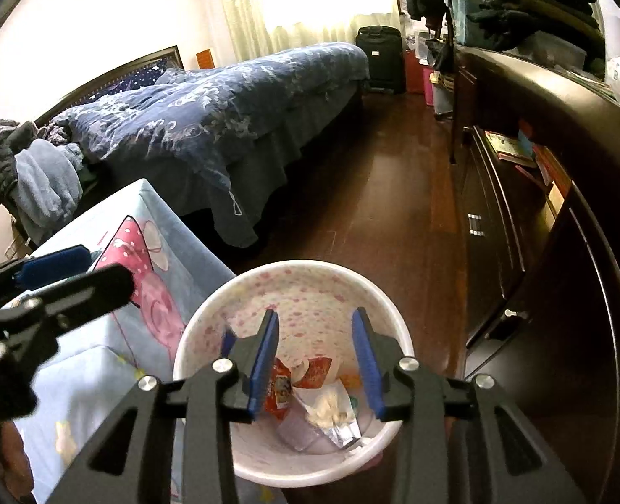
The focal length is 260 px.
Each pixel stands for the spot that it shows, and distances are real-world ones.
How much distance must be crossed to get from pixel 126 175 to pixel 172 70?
211.8 centimetres

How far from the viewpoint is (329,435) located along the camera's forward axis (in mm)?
318

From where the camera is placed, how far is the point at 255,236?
0.755 metres

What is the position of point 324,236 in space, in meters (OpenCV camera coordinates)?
(0.052, -0.056, 0.905)

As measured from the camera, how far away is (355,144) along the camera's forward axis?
1397 mm

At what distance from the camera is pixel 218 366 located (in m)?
0.073

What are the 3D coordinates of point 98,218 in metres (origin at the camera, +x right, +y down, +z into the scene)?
(-0.330, -0.051, 0.299)

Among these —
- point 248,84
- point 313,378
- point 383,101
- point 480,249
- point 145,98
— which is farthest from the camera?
point 383,101

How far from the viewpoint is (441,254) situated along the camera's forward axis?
0.764m

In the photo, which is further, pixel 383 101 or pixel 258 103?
pixel 383 101

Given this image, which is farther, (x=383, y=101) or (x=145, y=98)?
(x=383, y=101)

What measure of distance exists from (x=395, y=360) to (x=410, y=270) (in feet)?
2.361

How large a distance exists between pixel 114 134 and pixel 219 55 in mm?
2915

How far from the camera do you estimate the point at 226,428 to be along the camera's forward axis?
0.054 m

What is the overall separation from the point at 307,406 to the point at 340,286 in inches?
8.43

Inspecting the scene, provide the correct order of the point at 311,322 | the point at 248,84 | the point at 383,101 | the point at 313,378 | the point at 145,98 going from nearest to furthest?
the point at 311,322
the point at 313,378
the point at 248,84
the point at 145,98
the point at 383,101

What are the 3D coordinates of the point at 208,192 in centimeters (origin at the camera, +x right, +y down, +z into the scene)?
(-26.5, -15.5, 62.5)

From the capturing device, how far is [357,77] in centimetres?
142.0

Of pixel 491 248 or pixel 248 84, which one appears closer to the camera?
pixel 491 248

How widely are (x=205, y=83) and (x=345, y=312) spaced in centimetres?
69.6

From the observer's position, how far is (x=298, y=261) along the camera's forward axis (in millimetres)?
270

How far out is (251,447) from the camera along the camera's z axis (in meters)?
0.224

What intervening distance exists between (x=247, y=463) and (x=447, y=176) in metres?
1.255
